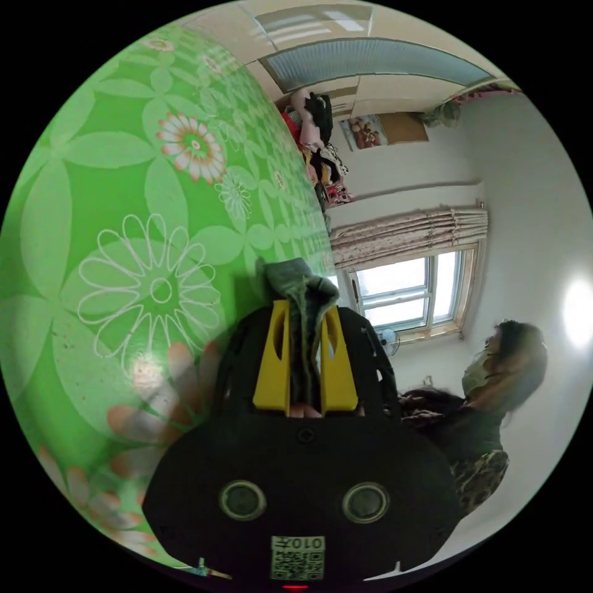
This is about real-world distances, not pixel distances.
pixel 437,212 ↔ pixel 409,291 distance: 1.49 m.
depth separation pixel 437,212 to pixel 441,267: 0.70 m.
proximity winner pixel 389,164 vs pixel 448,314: Pixel 389,164.
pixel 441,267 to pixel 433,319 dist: 1.08 m.
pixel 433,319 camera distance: 2.78 m.
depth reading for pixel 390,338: 2.44 m.
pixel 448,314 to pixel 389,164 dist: 2.87 m.
